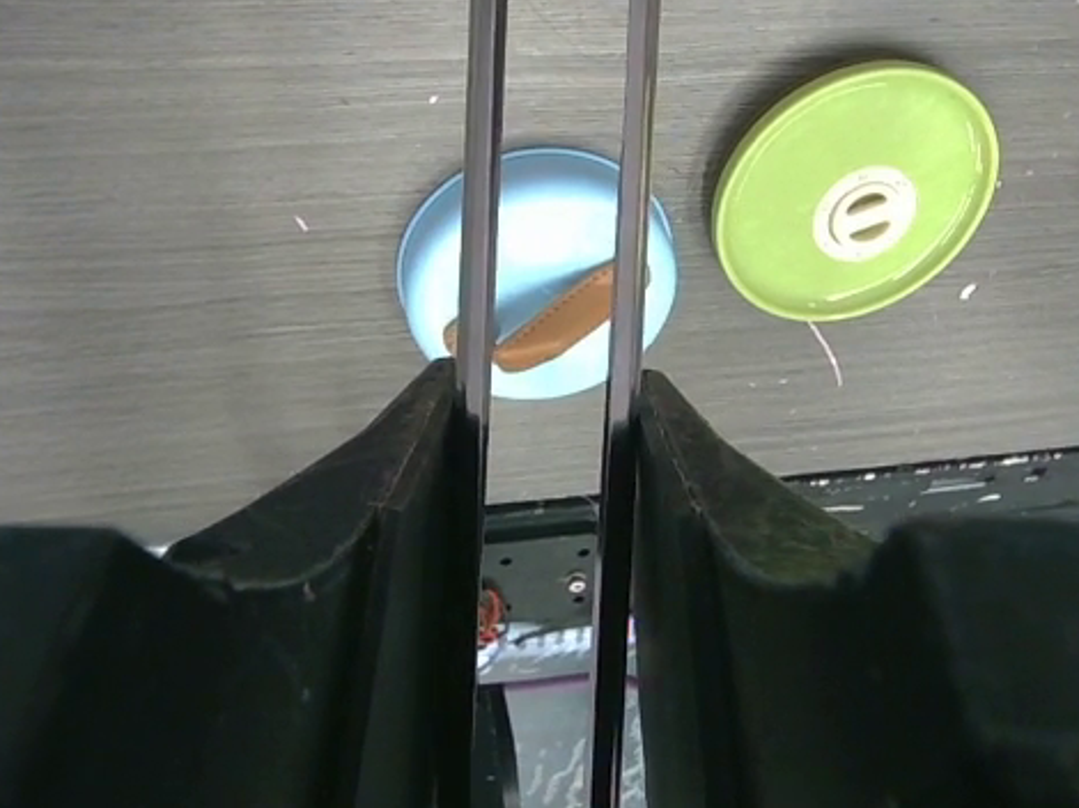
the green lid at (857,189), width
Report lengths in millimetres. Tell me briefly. The green lid at (857,189) measures 112 mm across.
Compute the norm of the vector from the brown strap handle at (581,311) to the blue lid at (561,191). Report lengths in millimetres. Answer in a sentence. Going straight from the brown strap handle at (581,311) to the blue lid at (561,191) covers 47 mm.
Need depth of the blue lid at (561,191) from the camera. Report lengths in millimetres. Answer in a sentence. The distance between the lens and the blue lid at (561,191) is 320 mm.
